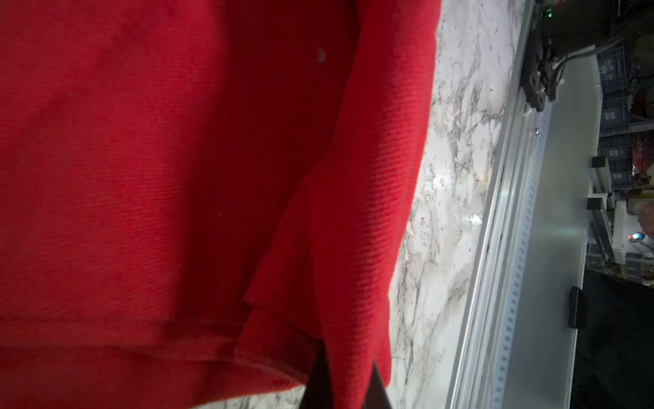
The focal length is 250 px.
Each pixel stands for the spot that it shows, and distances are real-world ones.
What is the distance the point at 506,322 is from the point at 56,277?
1.246 ft

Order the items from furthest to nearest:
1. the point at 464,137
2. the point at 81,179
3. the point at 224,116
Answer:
the point at 464,137 → the point at 224,116 → the point at 81,179

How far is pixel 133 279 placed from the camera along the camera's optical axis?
0.260 feet

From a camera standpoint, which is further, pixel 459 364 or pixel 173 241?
pixel 459 364

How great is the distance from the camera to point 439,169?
0.660 feet

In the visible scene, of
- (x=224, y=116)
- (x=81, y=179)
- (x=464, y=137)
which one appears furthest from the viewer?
(x=464, y=137)

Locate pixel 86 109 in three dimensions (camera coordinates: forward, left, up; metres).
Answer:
(0.074, 0.068, 0.025)

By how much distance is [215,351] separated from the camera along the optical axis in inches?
3.71

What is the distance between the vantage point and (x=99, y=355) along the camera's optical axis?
7.8 cm

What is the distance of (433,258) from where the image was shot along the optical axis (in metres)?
0.198

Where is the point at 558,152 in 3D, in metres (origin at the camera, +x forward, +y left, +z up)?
(0.413, -0.408, 0.087)

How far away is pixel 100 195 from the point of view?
0.075 metres

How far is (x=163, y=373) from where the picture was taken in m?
0.088

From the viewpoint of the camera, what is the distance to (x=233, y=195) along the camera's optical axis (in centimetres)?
9.8

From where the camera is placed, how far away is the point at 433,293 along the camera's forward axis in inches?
7.83

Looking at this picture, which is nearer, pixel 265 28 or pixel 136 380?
pixel 136 380

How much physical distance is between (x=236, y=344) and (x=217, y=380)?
18 millimetres

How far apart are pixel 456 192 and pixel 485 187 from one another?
59 mm

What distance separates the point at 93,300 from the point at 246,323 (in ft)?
0.148

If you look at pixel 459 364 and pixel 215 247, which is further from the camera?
pixel 459 364

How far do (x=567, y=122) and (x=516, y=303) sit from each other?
1.226ft

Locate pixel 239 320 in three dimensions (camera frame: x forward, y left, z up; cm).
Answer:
(9.8, 3.4, -4.3)

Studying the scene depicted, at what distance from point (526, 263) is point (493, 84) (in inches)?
9.04
